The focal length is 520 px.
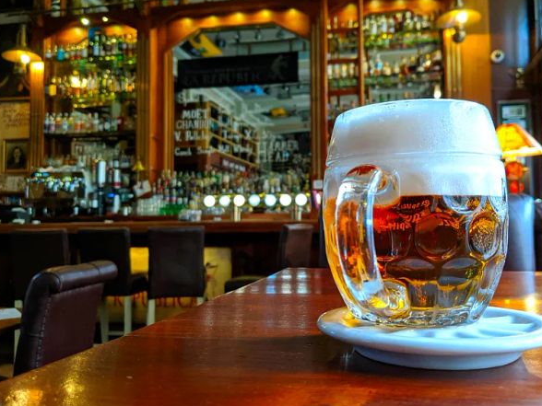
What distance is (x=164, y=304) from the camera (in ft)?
12.8

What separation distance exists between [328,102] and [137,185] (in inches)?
96.8

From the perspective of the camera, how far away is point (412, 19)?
6084 mm

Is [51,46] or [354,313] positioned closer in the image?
[354,313]

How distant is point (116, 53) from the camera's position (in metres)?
6.69

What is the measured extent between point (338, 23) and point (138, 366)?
636 centimetres

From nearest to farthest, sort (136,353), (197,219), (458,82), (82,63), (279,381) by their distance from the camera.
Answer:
(279,381), (136,353), (197,219), (458,82), (82,63)

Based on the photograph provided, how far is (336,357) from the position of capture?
43cm

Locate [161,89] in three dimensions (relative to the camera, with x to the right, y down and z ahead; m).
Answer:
(-1.39, -1.44, 6.57)

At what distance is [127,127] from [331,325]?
6.49 meters

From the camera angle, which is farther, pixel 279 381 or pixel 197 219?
pixel 197 219

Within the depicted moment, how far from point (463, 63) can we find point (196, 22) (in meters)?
3.36

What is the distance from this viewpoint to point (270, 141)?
11.7 metres

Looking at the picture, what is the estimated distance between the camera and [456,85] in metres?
5.72

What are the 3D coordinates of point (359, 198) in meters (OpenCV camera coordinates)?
(0.07, 0.00, 0.44)

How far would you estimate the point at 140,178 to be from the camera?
6.28 m

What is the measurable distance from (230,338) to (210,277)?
342 centimetres

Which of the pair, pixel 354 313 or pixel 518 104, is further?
pixel 518 104

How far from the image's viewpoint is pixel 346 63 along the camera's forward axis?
602cm

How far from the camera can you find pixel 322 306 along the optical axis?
72 cm

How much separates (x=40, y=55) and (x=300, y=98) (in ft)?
22.8

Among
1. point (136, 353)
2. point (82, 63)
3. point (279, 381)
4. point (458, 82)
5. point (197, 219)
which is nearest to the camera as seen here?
point (279, 381)

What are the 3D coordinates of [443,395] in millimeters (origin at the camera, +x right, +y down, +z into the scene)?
(111, 124, 332)
